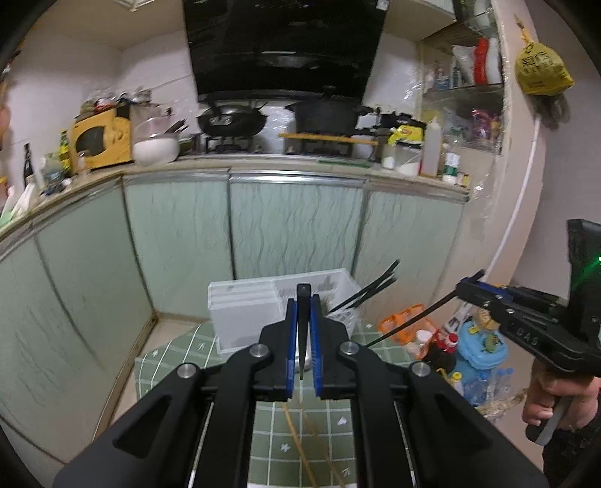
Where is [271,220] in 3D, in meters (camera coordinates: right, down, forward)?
(-0.098, -0.100, 0.765)

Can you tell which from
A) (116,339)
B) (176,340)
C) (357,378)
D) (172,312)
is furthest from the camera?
(172,312)

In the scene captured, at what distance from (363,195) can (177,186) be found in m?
0.630

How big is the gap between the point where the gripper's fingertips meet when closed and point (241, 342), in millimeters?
266

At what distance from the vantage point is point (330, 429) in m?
0.304

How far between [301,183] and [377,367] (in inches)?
27.25

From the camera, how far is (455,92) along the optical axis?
0.711 m

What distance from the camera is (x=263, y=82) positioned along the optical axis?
3.086 ft

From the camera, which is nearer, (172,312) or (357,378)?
(357,378)

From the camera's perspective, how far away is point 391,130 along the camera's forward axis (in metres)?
0.882

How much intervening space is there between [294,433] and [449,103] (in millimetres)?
1359

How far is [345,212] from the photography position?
0.757 meters

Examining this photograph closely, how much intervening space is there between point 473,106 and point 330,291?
997mm

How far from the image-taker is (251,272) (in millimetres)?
860

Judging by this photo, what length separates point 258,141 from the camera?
1.155 m

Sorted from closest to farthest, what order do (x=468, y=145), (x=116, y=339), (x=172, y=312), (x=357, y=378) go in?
(x=357, y=378)
(x=116, y=339)
(x=468, y=145)
(x=172, y=312)

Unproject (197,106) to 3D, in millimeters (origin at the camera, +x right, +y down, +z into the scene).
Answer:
(-584, -817, 1029)

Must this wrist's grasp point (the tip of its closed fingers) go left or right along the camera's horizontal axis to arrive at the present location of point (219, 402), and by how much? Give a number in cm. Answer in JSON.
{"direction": "left", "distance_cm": 2.2}

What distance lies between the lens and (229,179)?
0.694 metres

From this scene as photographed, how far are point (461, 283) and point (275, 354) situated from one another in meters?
0.193

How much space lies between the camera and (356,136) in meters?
0.869

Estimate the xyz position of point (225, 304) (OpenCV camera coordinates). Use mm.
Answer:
(-108, 79, 316)

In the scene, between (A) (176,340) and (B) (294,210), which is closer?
(A) (176,340)

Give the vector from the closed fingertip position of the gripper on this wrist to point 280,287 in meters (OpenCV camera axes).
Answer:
(-0.035, 0.030, 0.261)

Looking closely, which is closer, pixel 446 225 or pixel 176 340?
pixel 176 340

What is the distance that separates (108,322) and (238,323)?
69.6cm

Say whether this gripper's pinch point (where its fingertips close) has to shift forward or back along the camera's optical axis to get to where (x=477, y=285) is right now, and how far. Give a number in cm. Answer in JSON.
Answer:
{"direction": "forward", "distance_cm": 3.7}
